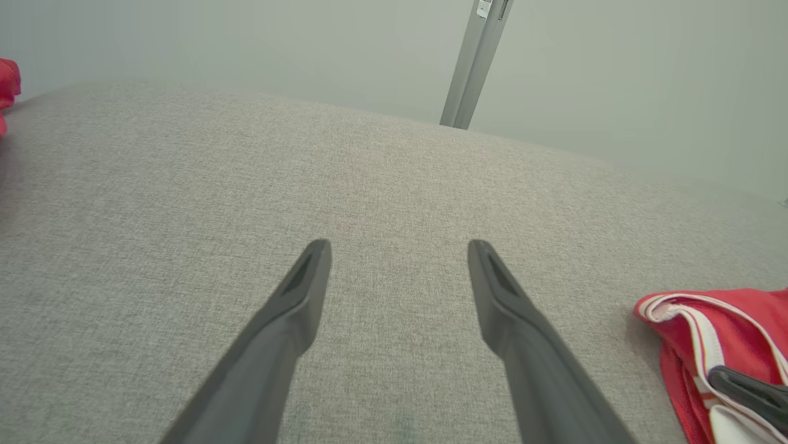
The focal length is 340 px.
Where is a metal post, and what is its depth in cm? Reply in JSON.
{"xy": [476, 54], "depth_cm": 67.6}
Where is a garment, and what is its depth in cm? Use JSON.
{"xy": [746, 320], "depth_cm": 19.0}
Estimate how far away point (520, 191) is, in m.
0.314
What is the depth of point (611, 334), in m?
0.207
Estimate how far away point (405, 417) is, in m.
0.155
